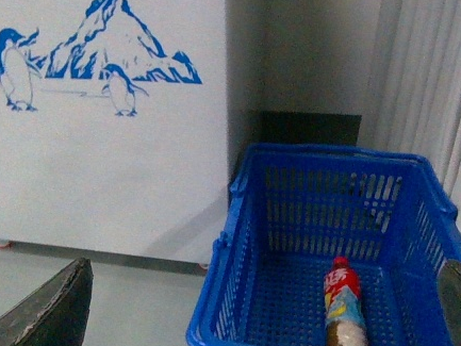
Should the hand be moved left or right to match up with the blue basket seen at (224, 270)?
I'm going with left.
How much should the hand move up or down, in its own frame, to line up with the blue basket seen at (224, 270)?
It's 293 millimetres down.
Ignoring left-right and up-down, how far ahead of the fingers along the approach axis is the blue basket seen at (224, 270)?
About 324 millimetres along the axis.
